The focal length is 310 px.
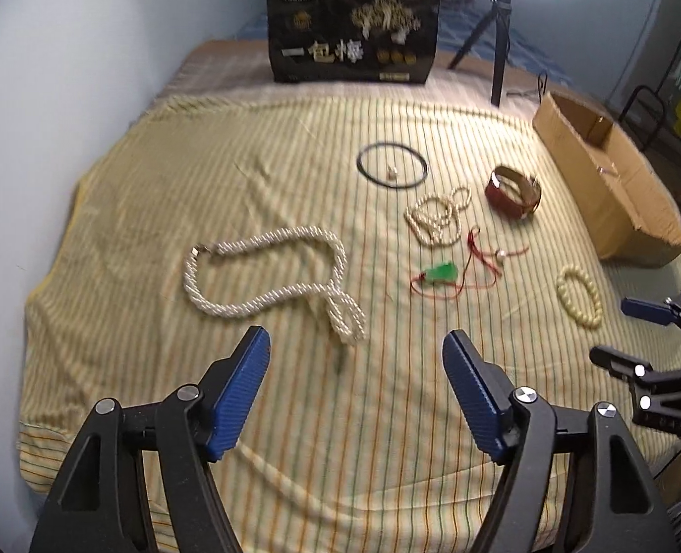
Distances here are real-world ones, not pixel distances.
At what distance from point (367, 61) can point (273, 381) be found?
1.351 ft

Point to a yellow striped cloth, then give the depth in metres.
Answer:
(153, 179), 0.263 metres

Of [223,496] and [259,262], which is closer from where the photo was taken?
[223,496]

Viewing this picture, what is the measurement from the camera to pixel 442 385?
0.191m

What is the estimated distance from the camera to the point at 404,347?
20.4 centimetres

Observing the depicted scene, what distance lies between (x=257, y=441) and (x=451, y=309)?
0.543 feet

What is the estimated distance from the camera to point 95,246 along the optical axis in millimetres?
226

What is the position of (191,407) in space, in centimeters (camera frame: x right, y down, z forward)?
(-3.8, 3.4, 6.7)

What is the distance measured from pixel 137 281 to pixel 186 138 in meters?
0.181

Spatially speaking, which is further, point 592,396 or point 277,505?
point 592,396

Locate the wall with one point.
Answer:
[55, 41]

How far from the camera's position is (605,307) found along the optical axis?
0.217 meters

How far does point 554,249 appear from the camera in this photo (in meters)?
0.247

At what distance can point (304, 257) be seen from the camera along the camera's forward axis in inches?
9.16

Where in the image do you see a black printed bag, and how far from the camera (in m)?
(352, 35), 0.320 m

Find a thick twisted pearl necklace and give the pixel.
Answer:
(263,282)

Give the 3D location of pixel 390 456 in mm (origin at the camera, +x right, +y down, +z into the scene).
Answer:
(31, 115, 169)

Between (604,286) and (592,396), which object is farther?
(604,286)

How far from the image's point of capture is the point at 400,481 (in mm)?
160

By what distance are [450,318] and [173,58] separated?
1.905 ft

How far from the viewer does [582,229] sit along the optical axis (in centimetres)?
26.1
